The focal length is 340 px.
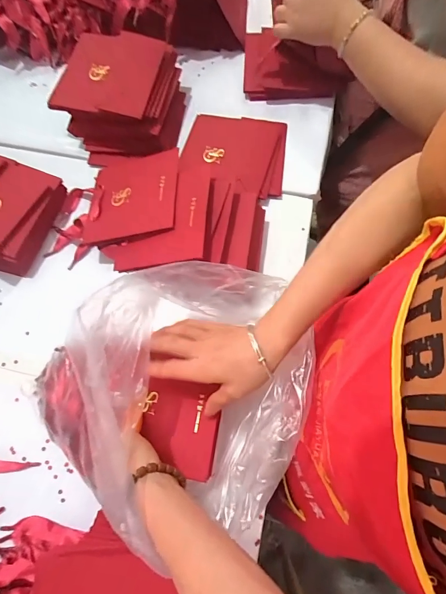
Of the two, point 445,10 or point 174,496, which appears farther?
point 445,10

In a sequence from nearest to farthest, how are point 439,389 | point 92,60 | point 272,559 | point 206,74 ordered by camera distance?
point 439,389, point 92,60, point 206,74, point 272,559

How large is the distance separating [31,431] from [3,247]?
0.251 meters

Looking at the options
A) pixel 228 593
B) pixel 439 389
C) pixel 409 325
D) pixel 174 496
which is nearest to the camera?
pixel 439 389

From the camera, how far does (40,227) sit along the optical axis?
49.6 cm

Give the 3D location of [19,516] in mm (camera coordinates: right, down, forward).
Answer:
(-246, 265, 408)

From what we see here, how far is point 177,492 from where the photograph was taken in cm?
29.3

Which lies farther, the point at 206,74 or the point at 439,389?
the point at 206,74

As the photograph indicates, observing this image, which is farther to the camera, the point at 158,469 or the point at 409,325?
the point at 158,469

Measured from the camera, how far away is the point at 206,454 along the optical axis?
37.5 centimetres

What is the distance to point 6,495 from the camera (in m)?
0.418

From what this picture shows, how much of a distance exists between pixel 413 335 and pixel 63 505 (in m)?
0.442

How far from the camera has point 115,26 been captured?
0.591 m

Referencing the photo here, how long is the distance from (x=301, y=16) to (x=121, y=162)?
33.3 cm

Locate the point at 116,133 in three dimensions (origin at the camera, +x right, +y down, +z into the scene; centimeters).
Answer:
(-16.5, -25.3, 52.3)

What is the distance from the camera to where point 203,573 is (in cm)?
22.5

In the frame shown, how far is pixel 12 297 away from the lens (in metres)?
0.499

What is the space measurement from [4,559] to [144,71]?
2.145ft

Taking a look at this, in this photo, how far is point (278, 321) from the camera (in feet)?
1.084

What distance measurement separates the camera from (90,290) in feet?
1.662

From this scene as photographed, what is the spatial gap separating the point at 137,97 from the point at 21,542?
23.40 inches

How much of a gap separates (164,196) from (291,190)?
0.203 metres

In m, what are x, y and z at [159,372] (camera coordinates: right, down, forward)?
(-0.067, 0.079, 0.354)
